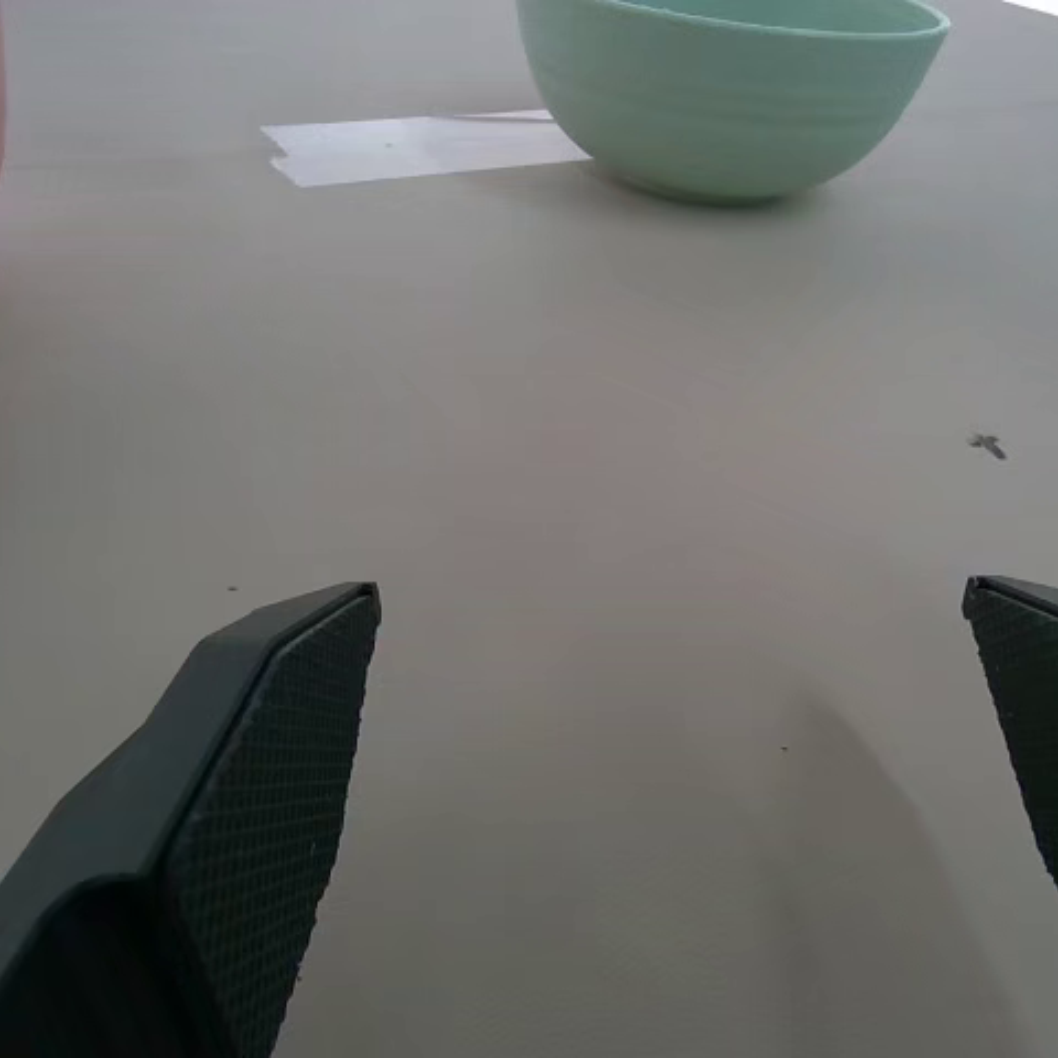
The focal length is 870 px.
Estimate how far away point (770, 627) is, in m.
0.14
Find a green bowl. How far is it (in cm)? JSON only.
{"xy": [728, 95], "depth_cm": 25.1}
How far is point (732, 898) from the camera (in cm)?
10.7
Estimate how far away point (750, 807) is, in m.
0.12
